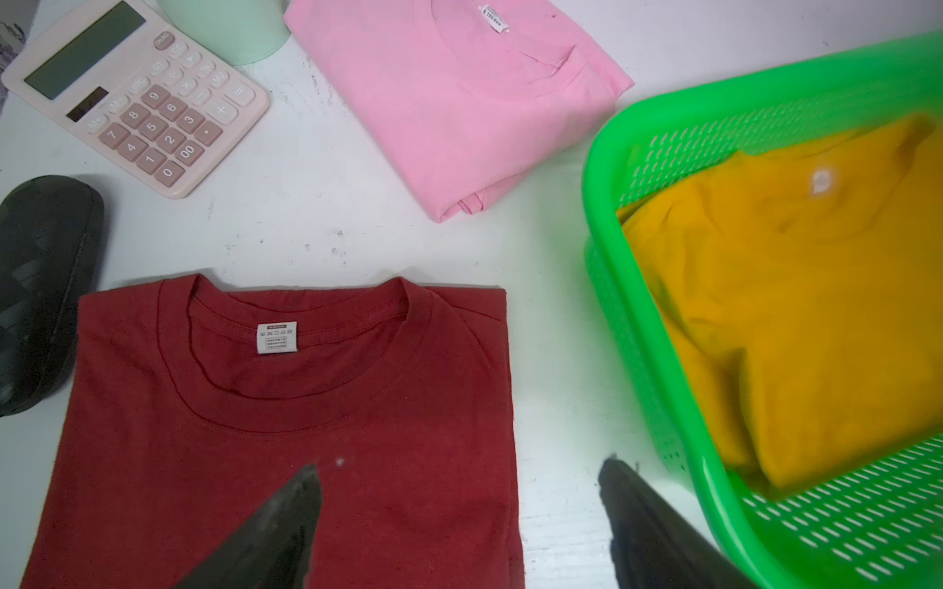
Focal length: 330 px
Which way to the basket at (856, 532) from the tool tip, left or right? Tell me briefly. Right.
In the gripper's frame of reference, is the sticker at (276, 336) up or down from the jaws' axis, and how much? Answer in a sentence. The gripper should go 0.045 m down.
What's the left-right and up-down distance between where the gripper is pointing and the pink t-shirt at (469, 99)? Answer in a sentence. That's 0.003 m right and 0.098 m up.
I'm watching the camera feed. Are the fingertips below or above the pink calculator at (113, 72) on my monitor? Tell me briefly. The fingertips appear below the pink calculator at (113, 72) in the photo.
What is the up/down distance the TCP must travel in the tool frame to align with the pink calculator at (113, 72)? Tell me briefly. 0.116 m up relative to the gripper axis.
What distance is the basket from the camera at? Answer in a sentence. That's 0.181 m.
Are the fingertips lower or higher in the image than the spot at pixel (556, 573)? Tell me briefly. In the image, the fingertips appear higher than the spot at pixel (556, 573).
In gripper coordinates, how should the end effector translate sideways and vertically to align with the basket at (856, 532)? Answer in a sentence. You'd move 0.214 m right and 0.105 m down.
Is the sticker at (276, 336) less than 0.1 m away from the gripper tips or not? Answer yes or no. no
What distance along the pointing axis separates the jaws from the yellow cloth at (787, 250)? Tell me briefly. About 0.180 m, forward only.
